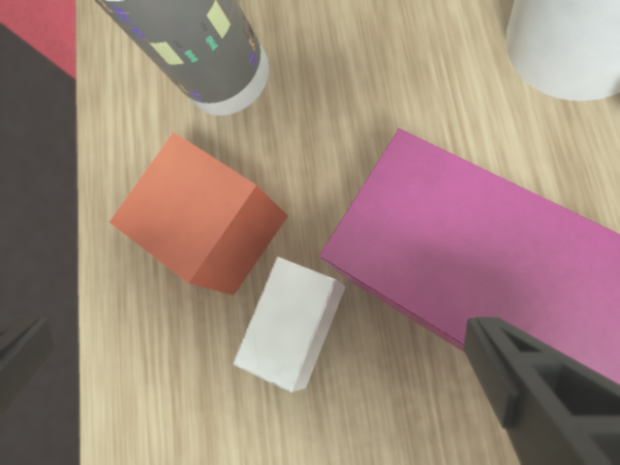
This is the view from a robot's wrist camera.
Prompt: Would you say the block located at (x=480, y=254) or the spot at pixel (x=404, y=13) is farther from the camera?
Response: spot at pixel (x=404, y=13)

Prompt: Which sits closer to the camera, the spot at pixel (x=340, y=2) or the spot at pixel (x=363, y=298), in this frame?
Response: spot at pixel (x=363, y=298)

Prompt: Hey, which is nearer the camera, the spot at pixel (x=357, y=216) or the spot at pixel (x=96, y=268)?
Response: spot at pixel (x=357, y=216)

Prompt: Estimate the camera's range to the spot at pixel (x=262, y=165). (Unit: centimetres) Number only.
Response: 27.1

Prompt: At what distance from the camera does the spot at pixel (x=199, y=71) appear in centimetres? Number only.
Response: 24.0

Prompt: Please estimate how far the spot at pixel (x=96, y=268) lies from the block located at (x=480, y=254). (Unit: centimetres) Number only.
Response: 21.7

